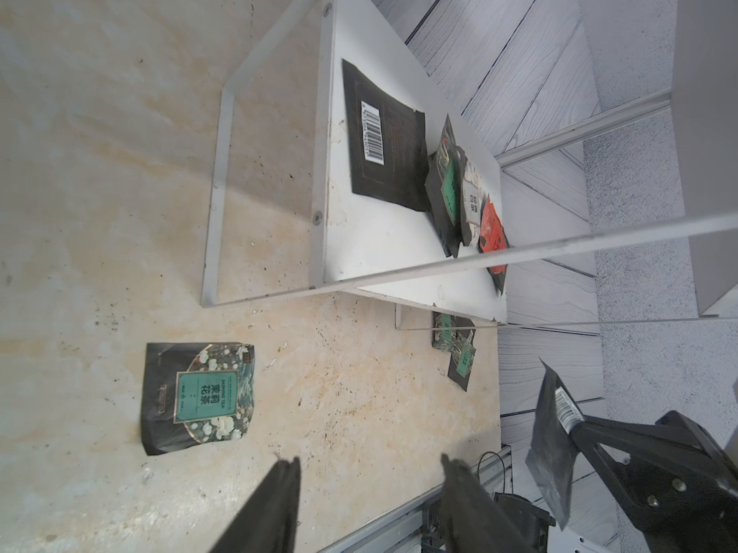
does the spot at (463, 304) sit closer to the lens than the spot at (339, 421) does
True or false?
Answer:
True.
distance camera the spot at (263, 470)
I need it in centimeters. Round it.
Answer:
29 centimetres.
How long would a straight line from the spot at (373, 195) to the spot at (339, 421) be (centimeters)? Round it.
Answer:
27 centimetres.
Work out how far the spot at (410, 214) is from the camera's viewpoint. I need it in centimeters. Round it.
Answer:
24 centimetres.
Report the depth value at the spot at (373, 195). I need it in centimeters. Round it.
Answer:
20 centimetres.
